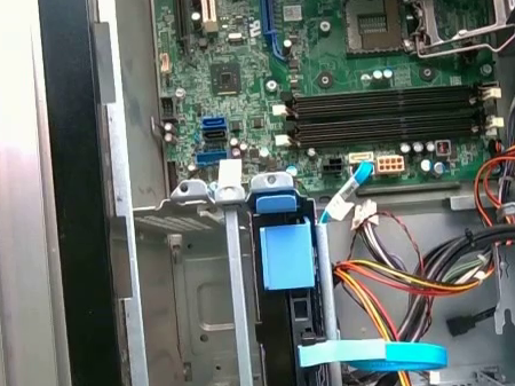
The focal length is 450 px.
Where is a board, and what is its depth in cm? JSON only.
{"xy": [307, 2], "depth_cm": 33.0}
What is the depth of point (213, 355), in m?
0.34
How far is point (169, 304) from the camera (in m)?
0.32
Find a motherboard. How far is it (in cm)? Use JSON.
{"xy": [296, 75], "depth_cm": 32.9}
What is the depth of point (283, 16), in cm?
33.0
